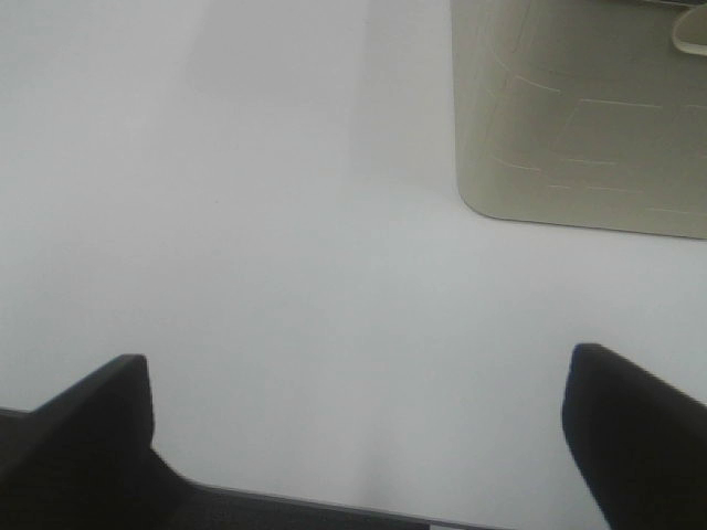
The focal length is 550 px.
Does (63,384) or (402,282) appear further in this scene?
(402,282)

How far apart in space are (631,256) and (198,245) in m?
0.316

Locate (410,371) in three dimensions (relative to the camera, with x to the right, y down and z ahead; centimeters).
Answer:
(3.6, 8.0, 35.3)

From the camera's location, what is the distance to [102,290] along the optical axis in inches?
14.76

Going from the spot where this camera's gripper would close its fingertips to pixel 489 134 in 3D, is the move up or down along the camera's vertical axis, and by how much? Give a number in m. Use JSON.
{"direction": "up", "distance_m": 0.104}

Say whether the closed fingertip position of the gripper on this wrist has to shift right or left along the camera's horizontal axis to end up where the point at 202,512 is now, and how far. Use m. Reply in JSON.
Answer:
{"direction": "left", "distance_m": 0.083}

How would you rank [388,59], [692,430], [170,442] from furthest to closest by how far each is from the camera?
[388,59], [170,442], [692,430]

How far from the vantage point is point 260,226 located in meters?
0.410

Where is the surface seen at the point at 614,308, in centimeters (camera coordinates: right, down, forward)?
(18.1, 4.3, 38.5)

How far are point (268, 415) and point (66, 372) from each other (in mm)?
128

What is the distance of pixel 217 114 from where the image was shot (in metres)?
0.472

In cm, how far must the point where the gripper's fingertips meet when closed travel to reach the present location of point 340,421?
22.6

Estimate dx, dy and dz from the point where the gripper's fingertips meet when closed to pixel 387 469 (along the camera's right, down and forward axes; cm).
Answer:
(1.9, 9.8, 19.9)

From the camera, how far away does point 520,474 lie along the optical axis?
32.2 centimetres

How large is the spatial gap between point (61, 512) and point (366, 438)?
259 millimetres

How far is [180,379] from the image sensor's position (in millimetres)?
344

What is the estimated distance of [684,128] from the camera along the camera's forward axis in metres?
0.316

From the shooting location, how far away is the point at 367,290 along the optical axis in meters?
0.384

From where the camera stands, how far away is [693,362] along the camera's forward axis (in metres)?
0.365

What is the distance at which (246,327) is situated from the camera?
1.196ft

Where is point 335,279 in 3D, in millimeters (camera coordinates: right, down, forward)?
(-13, 24, 387)

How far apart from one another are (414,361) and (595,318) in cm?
13.1

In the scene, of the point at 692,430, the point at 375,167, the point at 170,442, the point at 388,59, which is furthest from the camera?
the point at 388,59

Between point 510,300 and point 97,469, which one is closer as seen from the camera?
point 97,469

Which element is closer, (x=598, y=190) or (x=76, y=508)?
(x=76, y=508)

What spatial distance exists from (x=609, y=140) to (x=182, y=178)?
0.303 m

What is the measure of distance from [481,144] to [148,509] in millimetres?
299
